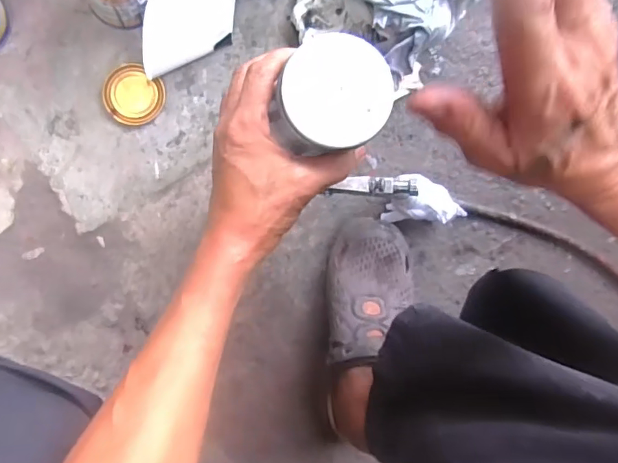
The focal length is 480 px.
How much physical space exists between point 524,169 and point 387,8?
0.33 m

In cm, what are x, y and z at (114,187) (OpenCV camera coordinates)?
(-21.6, -4.9, 50.8)

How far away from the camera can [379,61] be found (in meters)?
0.33

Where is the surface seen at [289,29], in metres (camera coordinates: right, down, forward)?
(-0.022, -0.234, 0.534)

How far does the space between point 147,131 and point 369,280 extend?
304 millimetres

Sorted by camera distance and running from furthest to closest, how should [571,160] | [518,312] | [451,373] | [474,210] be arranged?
[474,210] > [518,312] > [451,373] > [571,160]

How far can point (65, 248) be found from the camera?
51.2 cm

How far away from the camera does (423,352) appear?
0.43 meters

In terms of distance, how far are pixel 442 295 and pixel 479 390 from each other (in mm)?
307

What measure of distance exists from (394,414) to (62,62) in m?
0.48

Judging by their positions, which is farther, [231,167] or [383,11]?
[383,11]

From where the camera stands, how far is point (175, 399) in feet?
1.00

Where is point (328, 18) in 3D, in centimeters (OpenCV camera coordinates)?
(2.1, -24.1, 52.6)

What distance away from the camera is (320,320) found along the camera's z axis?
60.8cm

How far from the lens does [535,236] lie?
2.221 ft

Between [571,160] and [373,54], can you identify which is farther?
[373,54]

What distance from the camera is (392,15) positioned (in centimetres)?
50.8

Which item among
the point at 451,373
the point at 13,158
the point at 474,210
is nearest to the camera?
the point at 451,373

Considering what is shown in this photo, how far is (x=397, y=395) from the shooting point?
0.44m

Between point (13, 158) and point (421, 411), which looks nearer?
point (421, 411)

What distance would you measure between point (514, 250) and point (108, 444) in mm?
560

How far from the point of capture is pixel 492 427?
32.7 centimetres
